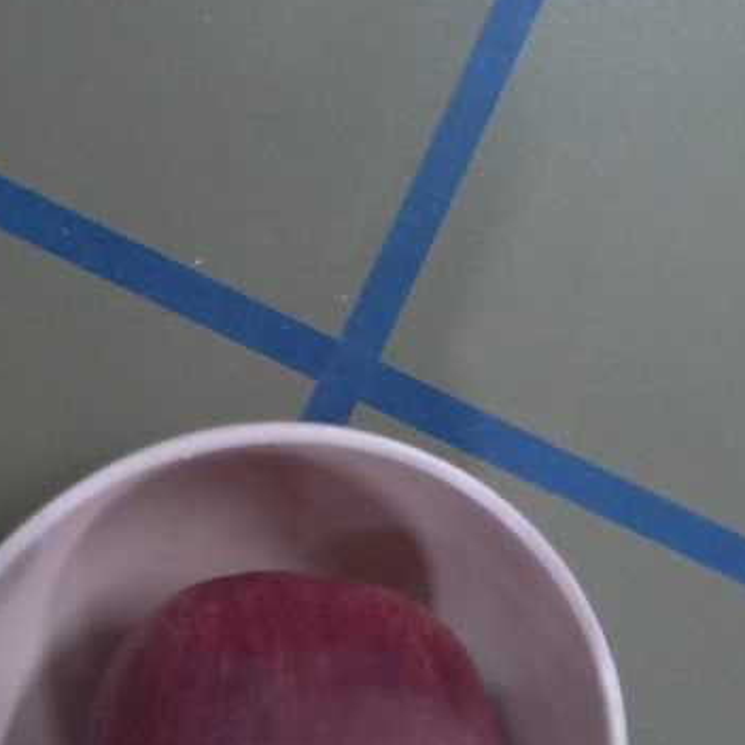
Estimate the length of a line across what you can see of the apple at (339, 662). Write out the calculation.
Physical size ≈ 6.4 cm
Endpoints: (113, 662), (472, 662)
Size in the image = 472 - 113 = 359 px
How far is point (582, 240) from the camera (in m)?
0.224
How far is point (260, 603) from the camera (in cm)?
16.8
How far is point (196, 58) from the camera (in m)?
0.211
